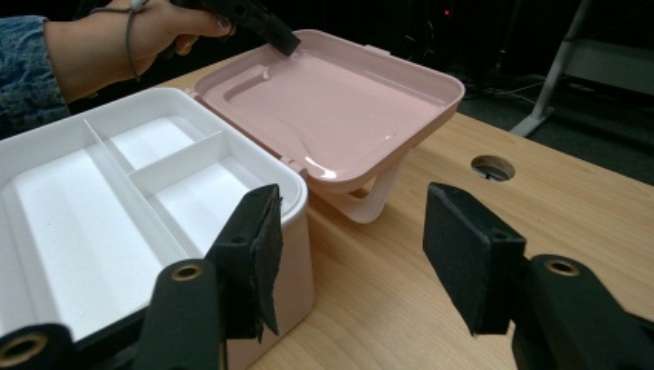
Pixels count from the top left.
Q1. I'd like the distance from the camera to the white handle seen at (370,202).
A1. The depth is 28.4 cm.

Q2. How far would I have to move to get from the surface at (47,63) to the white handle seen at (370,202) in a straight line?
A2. Approximately 30.1 cm.

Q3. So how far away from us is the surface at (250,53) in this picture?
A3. Somewhere near 35.9 cm.

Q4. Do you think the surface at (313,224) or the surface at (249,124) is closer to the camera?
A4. Closer: the surface at (249,124)

